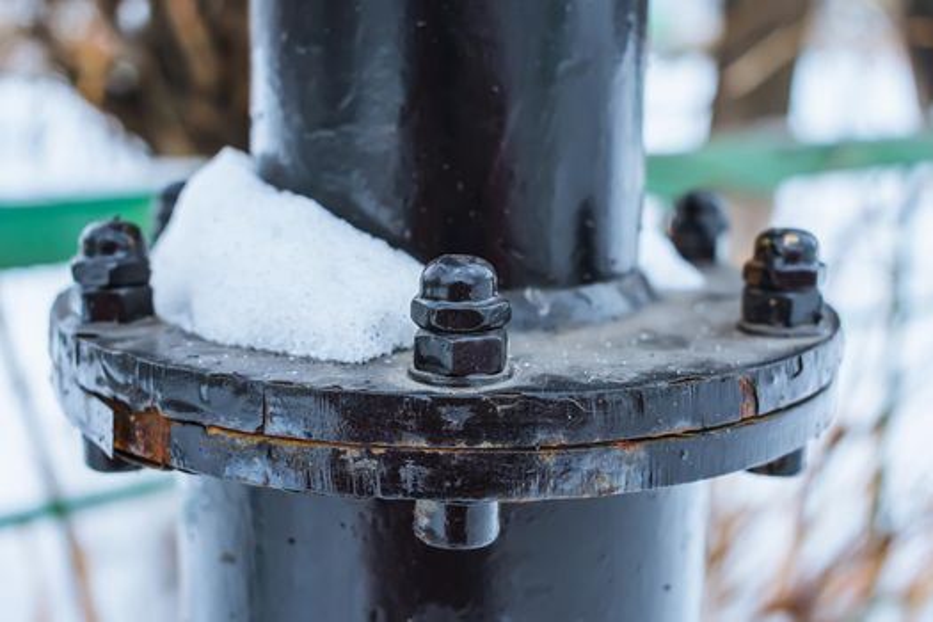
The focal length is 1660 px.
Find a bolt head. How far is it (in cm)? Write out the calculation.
Position in the image: (459, 297)
Opposite edges: (422, 292), (510, 306)
Apparent span = √((510 - 422)² + (306 - 292)²) = 89 px
Actual span ≈ 2.5 cm
Distance from the camera = focal length × actual span / apparent span = 1660 × 2.5 / 89 = 46.6 cm
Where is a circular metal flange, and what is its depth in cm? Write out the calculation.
Position in the image: (457, 436)
Opposite edges: (68, 409), (825, 404)
Apparent span = √((825 - 68)² + (409 - 404)²) = 757 px
Actual span ≈ 22.0 cm
Distance from the camera = focal length × actual span / apparent span = 1660 × 22.0 / 757 = 48.2 cm
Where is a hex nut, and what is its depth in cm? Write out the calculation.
Position in the image: (782, 281)
Opposite edges: (775, 327), (791, 230)
Apparent span = √((791 - 775)² + (327 - 230)²) = 98 px
Actual span ≈ 3.3 cm
Distance from the camera = focal length × actual span / apparent span = 1660 × 3.3 / 98 = 55.9 cm
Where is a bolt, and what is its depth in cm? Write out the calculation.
Position in the image: (459, 320)
Opposite edges: (459, 255), (461, 379)
Apparent span = √((461 - 459)² + (379 - 255)²) = 124 px
Actual span ≈ 3.5 cm
Distance from the camera = focal length × actual span / apparent span = 1660 × 3.5 / 124 = 46.9 cm
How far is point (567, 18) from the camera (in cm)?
54.0
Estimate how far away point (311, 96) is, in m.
0.548
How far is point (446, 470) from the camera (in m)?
0.462
